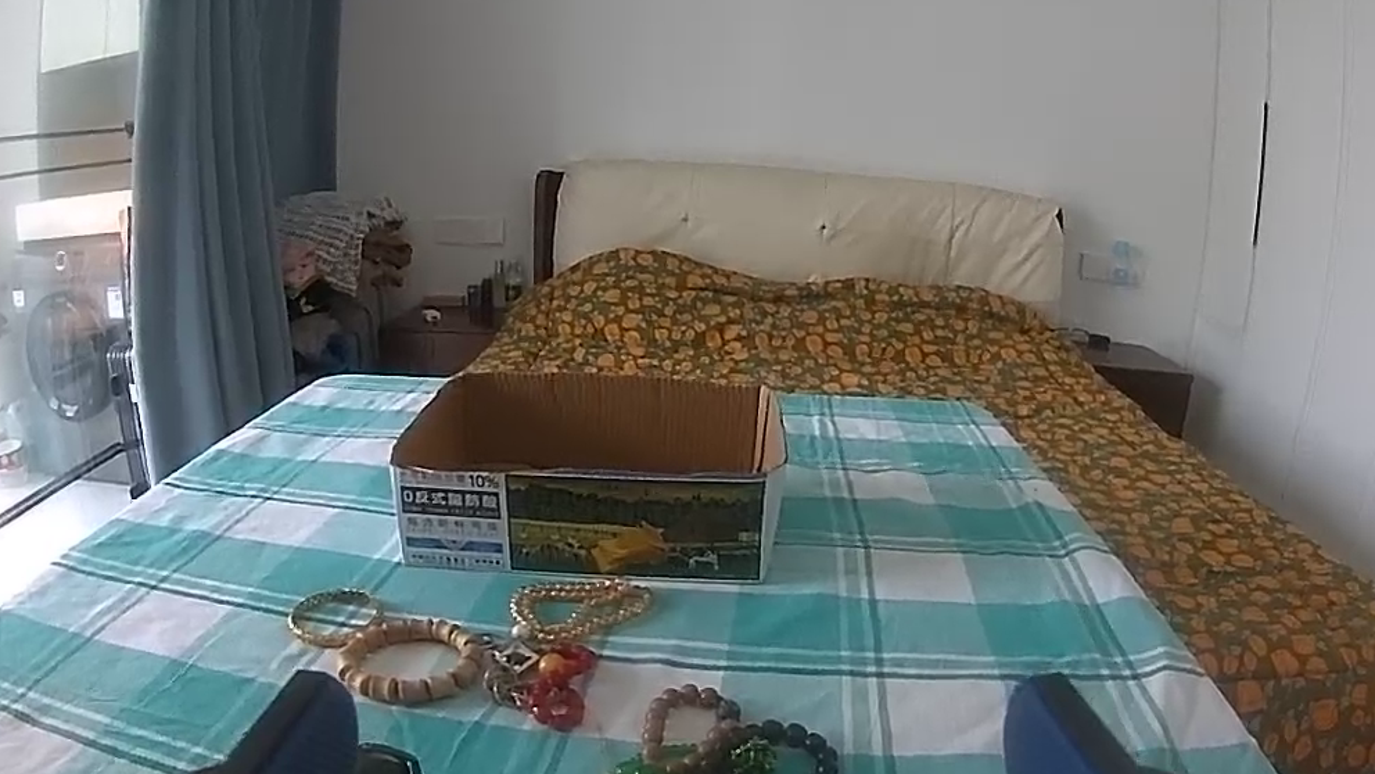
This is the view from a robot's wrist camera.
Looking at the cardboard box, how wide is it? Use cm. Close to 28.2 cm.
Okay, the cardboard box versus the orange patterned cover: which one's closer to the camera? That's the cardboard box.
